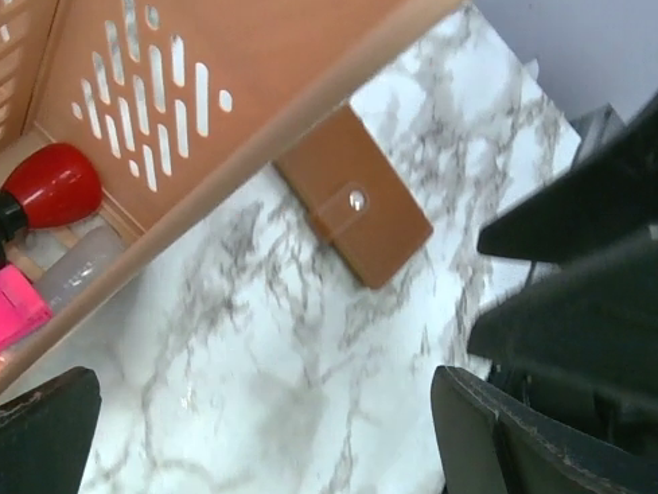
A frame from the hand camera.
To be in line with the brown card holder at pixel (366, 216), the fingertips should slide 5.3cm right.
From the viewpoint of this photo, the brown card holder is 36.0cm away.
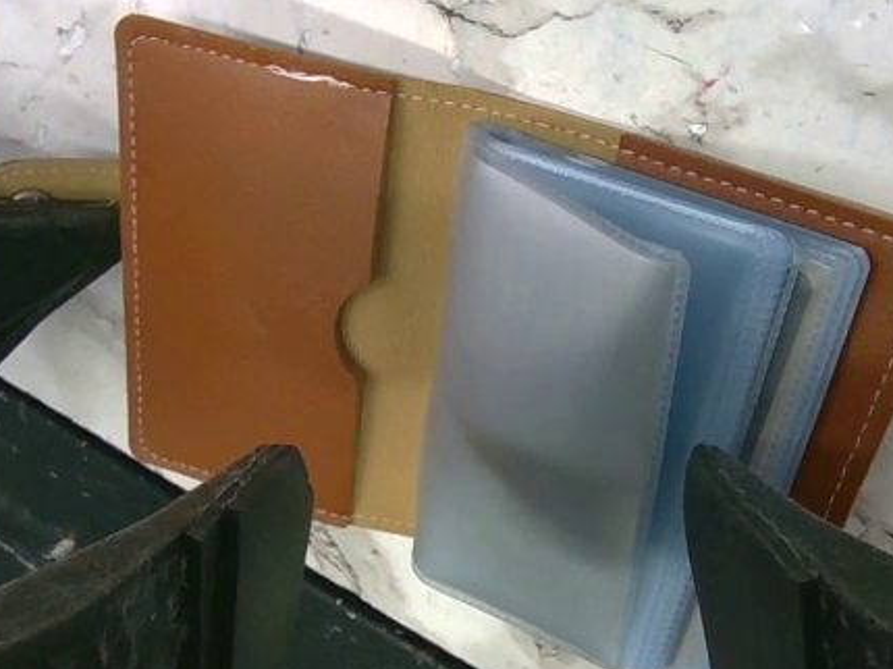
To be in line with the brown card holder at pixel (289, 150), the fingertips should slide 3.9cm left.
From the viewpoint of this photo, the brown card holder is 17.1cm away.
